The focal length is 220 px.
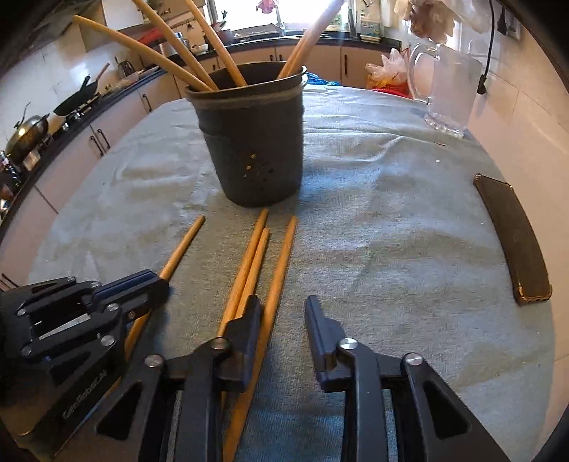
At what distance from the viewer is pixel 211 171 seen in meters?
0.213

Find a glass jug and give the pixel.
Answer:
(448, 95)

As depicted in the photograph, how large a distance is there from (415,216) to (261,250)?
5.20 inches

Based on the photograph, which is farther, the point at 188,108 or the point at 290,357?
the point at 188,108

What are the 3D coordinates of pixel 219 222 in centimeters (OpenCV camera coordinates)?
(-5.0, -1.9, 17.4)

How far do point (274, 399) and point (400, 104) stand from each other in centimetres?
46.4

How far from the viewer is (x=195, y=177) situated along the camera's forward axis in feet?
0.694

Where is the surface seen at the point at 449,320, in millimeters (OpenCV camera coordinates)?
(116, 52, 110)

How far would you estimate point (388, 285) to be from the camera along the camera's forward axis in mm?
131

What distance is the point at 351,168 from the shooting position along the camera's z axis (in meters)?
0.197

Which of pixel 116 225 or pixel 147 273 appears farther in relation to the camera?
pixel 116 225

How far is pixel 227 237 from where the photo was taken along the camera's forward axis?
6.48 inches

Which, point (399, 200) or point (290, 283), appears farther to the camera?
point (399, 200)

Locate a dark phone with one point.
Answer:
(512, 234)

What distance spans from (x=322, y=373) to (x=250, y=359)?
2.8 centimetres

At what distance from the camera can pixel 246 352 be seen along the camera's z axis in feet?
0.251

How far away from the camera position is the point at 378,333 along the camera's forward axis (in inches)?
4.55

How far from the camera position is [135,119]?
883mm

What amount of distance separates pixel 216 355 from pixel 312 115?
30.9 centimetres
